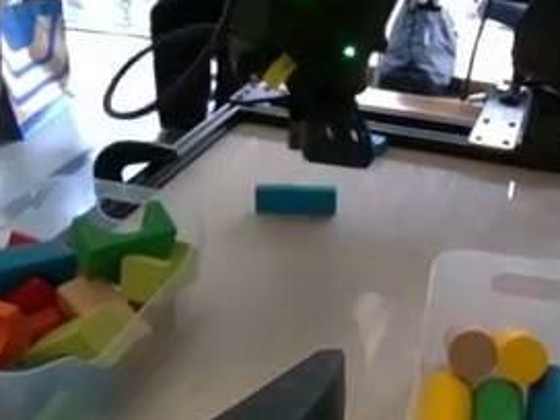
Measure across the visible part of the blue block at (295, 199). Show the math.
True span ≈ 7.5 cm
Endpoints: (256, 199), (336, 199)
Span in pixels = 336 − 256 = 80 px
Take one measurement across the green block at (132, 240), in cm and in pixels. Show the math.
True span ≈ 6.4 cm
Endpoints: (75, 253), (175, 232)
Span in pixels = √((175 − 75)² + (253 − 232)²) = 102 px
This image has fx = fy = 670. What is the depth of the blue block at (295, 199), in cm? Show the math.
Depth = focal length × true span ÷ span in pixels = 670 × 7.5 ÷ 80 = 62.8 cm
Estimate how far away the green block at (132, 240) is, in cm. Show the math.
Depth = focal length × true span ÷ span in pixels = 670 × 6.4 ÷ 102 = 42.0 cm
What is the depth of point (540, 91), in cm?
70.7
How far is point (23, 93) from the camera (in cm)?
277.2
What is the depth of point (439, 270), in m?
0.43
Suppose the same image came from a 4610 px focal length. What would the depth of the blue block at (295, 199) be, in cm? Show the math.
Depth = focal length × true span ÷ span in pixels = 4610 × 7.5 ÷ 80 = 432.2 cm
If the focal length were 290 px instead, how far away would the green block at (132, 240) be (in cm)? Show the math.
Depth = focal length × true span ÷ span in pixels = 290 × 6.4 ÷ 102 = 18.2 cm
